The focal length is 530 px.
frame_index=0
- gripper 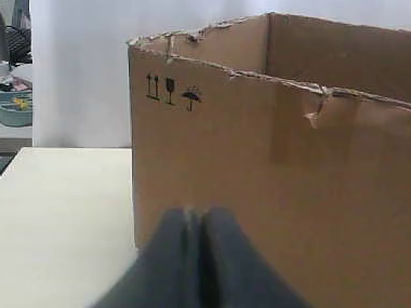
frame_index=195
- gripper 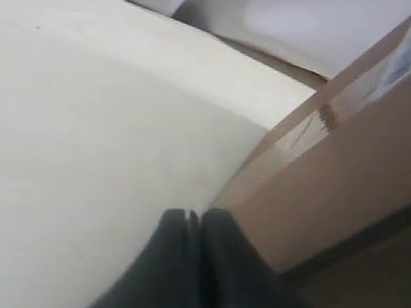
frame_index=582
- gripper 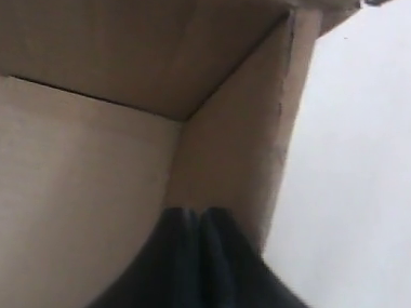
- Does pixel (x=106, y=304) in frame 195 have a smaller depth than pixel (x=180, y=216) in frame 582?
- Yes
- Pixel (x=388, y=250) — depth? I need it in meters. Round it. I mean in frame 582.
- 0.32m
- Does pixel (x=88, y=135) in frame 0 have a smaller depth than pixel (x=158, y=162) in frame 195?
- No
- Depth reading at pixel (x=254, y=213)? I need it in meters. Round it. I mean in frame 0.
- 0.37m
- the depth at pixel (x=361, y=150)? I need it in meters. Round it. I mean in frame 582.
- 0.32m
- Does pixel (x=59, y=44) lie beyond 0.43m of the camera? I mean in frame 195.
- No
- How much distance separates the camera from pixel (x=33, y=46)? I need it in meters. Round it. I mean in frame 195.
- 0.28m
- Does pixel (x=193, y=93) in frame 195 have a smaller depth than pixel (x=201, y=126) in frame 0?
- Yes
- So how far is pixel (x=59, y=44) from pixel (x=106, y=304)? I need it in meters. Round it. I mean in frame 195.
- 0.24m
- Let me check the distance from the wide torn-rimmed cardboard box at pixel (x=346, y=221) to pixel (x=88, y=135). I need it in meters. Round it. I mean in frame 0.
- 0.47m
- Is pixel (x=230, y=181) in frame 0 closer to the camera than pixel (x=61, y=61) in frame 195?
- No
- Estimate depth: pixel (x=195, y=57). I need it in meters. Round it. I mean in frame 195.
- 0.34m
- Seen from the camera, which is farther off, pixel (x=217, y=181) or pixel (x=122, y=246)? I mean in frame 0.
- Pixel (x=122, y=246)
